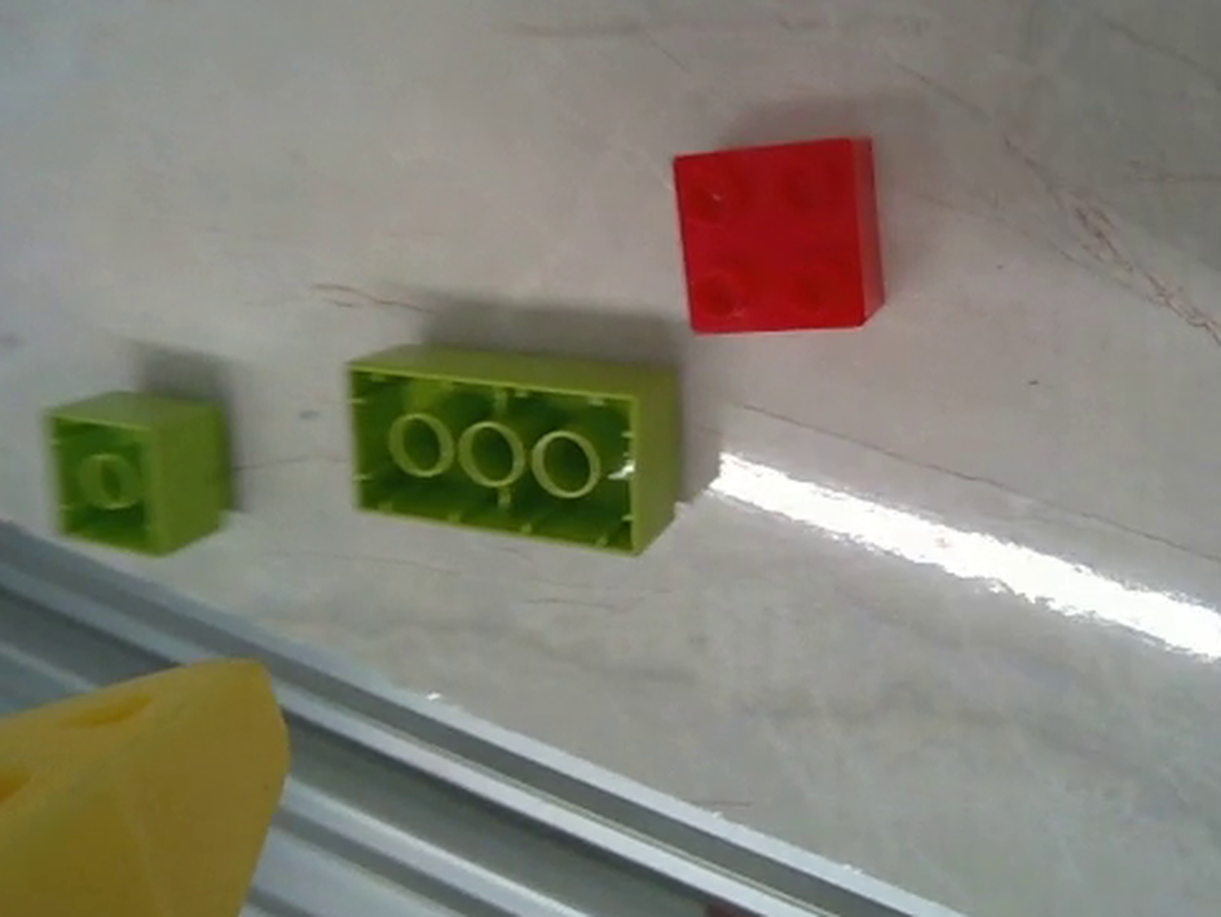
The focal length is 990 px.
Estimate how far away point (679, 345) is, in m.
0.197
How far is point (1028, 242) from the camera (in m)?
0.172
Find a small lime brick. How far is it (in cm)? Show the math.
Location: (139, 471)
Endpoints: (133, 393), (149, 553)
Apparent span = sqrt((149 - 133)**2 + (553 - 393)**2) = 161 px
True span ~ 3.8 cm
Depth = focal length * true span / apparent span = 990 * 3.8 / 161 = 23.4 cm
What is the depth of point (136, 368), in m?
0.243
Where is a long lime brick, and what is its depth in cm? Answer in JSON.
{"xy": [516, 450], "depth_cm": 18.9}
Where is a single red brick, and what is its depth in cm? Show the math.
Location: (780, 232)
Endpoints: (771, 143), (787, 331)
Apparent span = sqrt((787 - 771)**2 + (331 - 143)**2) = 189 px
True span ~ 3.2 cm
Depth = focal length * true span / apparent span = 990 * 3.2 / 189 = 16.8 cm
